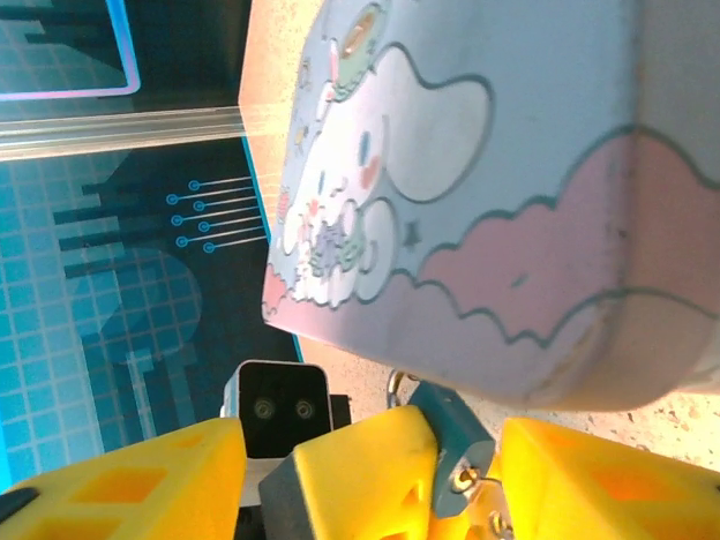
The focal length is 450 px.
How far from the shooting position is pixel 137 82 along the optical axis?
0.65 meters

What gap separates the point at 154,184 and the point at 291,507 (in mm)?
725

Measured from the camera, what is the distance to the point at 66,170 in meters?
0.70

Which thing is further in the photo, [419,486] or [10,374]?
[10,374]

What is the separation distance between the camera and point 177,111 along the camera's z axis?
742 millimetres

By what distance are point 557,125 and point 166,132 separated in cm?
79.7

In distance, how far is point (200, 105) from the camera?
0.75 metres

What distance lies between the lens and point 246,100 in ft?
2.22

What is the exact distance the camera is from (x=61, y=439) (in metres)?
0.63

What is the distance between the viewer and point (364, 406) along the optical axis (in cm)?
45.8

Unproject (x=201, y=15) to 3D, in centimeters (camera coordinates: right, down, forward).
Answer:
(-19.8, -31.8, 56.3)

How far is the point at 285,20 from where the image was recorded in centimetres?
43.5

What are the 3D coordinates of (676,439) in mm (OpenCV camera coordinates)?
(110, 58, 153)

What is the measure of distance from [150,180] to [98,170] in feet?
0.25

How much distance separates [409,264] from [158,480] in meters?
0.05

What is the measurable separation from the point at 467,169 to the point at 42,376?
755 mm

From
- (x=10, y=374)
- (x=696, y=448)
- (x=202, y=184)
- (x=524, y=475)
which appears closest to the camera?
(x=524, y=475)

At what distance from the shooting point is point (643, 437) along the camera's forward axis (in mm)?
165

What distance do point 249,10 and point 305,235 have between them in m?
0.56

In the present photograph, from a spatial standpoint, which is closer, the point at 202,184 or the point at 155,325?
the point at 155,325

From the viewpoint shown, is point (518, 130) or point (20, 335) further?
point (20, 335)

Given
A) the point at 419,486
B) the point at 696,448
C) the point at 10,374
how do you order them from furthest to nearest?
the point at 10,374, the point at 696,448, the point at 419,486

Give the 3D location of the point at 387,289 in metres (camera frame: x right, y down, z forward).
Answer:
(0.005, 0.003, 0.081)
